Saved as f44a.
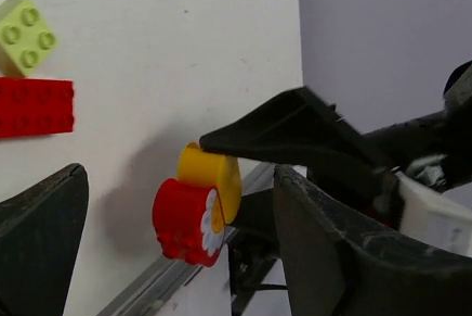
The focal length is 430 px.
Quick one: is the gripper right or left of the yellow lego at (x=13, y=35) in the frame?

right

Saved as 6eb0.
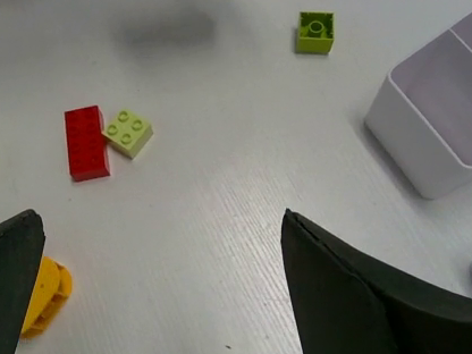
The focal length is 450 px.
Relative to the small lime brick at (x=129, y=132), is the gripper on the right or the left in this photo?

right

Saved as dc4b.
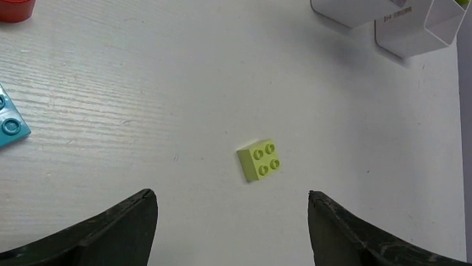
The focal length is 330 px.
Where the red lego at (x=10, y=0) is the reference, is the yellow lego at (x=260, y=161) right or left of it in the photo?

right

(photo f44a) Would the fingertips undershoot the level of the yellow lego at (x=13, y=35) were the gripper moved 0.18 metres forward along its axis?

No.

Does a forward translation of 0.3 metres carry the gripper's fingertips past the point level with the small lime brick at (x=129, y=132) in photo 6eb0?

Yes.

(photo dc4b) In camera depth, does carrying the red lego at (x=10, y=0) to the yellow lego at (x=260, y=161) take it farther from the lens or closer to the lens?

farther

